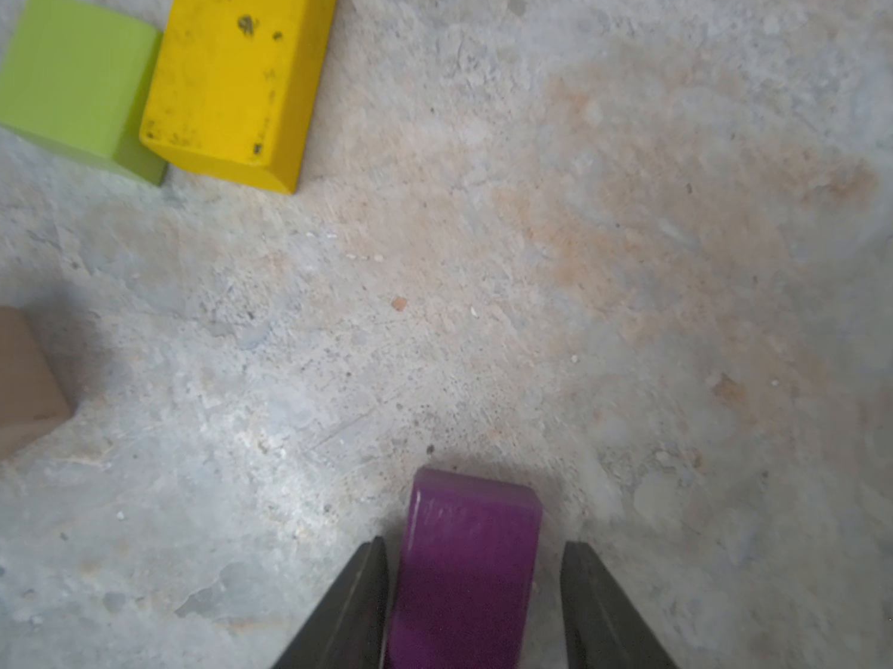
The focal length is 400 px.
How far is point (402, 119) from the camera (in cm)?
10.5
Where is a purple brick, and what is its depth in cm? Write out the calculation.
Pixel: (474, 521)
Endpoints: (399, 567), (530, 589)
Span in the image = √((530 − 399)² + (589 − 567)²) = 133 px
True span ≈ 2.7 cm
Depth = focal length × true span ÷ span in the image = 400 × 2.7 ÷ 133 = 8.1 cm
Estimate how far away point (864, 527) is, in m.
0.10
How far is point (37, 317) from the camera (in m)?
0.10
